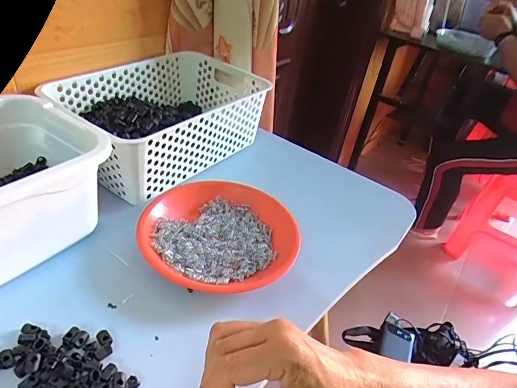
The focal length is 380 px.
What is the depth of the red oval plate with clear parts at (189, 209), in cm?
48.8
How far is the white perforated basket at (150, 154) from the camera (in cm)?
62.1
